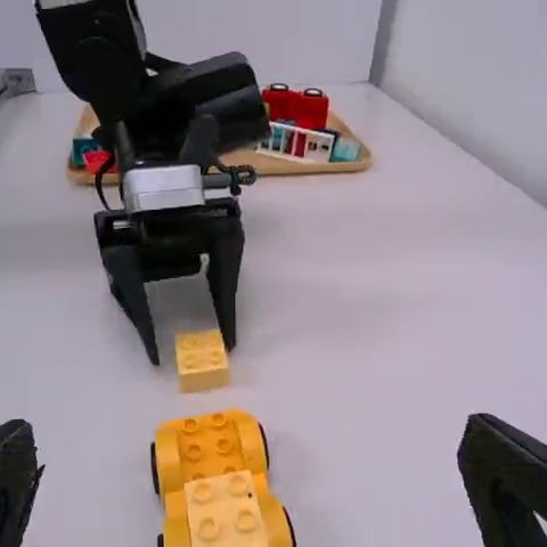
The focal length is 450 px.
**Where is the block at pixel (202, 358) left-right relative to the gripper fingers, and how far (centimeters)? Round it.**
3 centimetres to the left

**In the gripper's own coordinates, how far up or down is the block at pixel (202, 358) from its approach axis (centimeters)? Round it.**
10 centimetres down

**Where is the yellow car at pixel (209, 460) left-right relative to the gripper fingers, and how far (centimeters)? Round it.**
2 centimetres to the left

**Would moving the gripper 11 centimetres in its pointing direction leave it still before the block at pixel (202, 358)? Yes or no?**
yes

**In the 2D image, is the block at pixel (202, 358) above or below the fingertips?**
above

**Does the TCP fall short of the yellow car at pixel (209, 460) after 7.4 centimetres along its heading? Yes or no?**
yes

